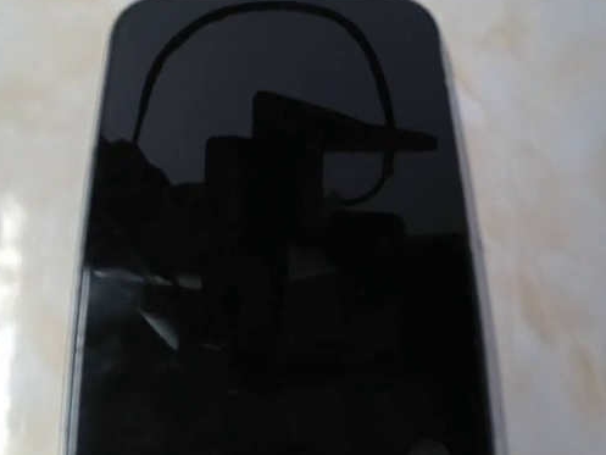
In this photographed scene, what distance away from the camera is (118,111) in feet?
0.390

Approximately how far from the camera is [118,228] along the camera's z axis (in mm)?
108

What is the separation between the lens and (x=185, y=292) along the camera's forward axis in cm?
10.5

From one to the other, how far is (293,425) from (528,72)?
0.316ft

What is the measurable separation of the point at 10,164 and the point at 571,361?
0.120 metres

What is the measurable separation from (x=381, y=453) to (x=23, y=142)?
0.302 ft

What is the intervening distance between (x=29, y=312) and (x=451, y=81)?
0.101 m

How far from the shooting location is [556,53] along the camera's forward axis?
14.2 centimetres

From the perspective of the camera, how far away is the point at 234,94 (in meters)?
0.121

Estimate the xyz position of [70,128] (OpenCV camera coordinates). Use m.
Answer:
(-0.048, -0.021, 0.123)

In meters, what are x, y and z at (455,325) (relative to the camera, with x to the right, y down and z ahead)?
(0.027, 0.017, 0.107)

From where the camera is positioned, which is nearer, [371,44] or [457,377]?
[457,377]

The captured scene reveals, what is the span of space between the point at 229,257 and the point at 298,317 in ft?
0.052

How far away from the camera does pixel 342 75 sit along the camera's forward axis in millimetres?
125

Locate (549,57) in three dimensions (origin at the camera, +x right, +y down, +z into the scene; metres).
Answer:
(0.059, -0.040, 0.142)

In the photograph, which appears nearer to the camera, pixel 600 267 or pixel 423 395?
pixel 423 395

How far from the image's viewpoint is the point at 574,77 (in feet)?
0.461

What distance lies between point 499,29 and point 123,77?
0.288 feet

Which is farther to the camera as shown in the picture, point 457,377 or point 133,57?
point 133,57

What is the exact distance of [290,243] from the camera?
110 millimetres

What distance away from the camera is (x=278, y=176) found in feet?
0.378
